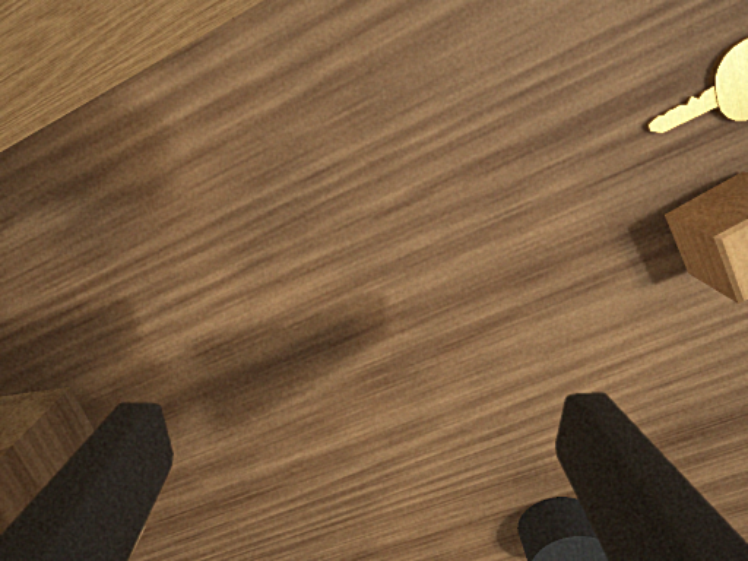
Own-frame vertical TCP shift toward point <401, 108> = up
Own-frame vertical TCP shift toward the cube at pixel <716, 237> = up
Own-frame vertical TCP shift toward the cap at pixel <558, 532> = down
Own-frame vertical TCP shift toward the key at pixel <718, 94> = up
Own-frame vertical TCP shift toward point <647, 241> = up
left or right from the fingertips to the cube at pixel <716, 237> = right
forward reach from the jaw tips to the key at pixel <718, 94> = 72mm
